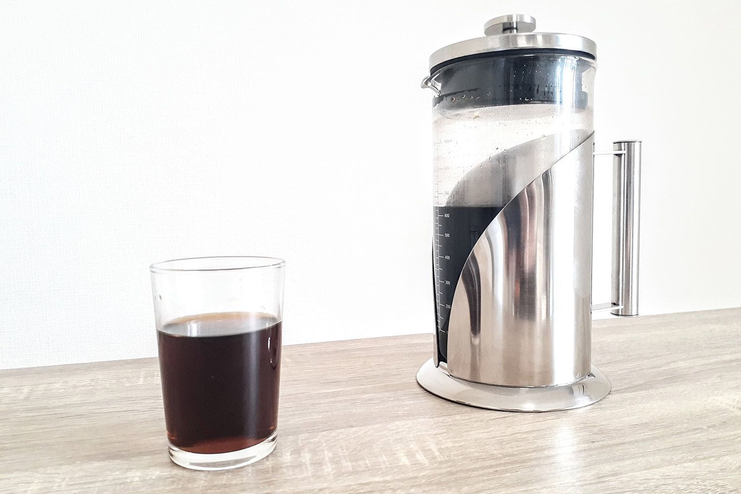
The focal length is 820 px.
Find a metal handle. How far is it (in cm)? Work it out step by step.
Pixel: (625, 226)
Endpoints: (623, 314), (626, 141)
Size in pixels = √((626 - 623)² + (314 - 141)²) = 173 px
Real size ≈ 11.3 cm
Depth = focal length × real size / size in pixels = 820 × 11.3 / 173 = 53.6 cm
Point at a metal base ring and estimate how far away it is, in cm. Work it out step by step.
Pixel: (514, 394)
Endpoints: (420, 385), (605, 395)
Size in pixels = √((605 - 420)² + (395 - 385)²) = 185 px
Real size ≈ 11.0 cm
Depth = focal length × real size / size in pixels = 820 × 11.0 / 185 = 48.8 cm
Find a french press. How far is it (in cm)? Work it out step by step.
Pixel: (521, 222)
Endpoints: (521, 14), (524, 408)
Size in pixels = √((524 - 521)² + (408 - 14)²) = 394 px
Real size ≈ 23.2 cm
Depth = focal length × real size / size in pixels = 820 × 23.2 / 394 = 48.3 cm
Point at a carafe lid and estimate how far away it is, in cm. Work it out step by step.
Pixel: (513, 41)
Endpoints: (430, 57), (594, 42)
Size in pixels = √((594 - 430)² + (57 - 42)²) = 165 px
Real size ≈ 9.5 cm
Depth = focal length × real size / size in pixels = 820 × 9.5 / 165 = 47.2 cm
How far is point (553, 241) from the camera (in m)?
0.475
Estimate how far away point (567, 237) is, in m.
0.479
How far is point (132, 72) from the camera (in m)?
0.586
